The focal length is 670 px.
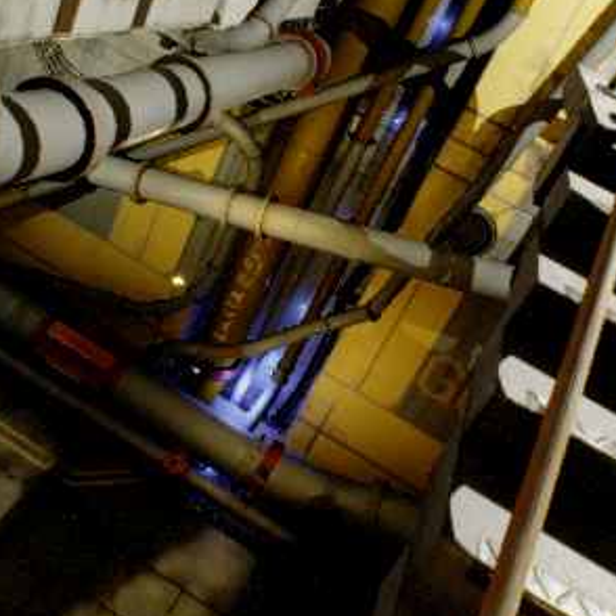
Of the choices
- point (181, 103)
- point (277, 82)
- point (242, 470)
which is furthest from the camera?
point (242, 470)

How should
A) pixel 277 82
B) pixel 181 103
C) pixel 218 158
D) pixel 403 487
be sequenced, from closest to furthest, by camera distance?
pixel 181 103 → pixel 277 82 → pixel 218 158 → pixel 403 487

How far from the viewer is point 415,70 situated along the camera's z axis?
842cm

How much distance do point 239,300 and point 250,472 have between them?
8.64ft

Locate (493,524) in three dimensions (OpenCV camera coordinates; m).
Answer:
(0.53, 0.59, 2.04)

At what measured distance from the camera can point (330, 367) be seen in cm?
1142

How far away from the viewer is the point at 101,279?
12224 mm

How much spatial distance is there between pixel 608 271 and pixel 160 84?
354 centimetres

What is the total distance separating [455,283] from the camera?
8.74m

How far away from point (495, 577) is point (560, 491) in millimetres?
548

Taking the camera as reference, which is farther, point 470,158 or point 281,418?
point 281,418

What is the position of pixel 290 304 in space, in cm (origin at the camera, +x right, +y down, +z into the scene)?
(-28, -13, 1169)

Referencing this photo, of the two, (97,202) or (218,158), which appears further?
(97,202)

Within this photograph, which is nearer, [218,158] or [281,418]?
[218,158]

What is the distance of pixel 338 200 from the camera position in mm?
10147

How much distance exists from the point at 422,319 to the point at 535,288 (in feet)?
27.0

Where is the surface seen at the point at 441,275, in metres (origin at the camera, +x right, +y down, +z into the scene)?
(1.75, -0.46, 8.73)

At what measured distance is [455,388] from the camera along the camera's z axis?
1081 cm

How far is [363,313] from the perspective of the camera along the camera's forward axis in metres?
10.3

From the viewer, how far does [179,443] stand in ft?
37.5

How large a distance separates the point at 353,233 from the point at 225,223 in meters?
1.84

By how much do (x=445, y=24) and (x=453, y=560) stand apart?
27.7 feet

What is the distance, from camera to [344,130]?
379 inches
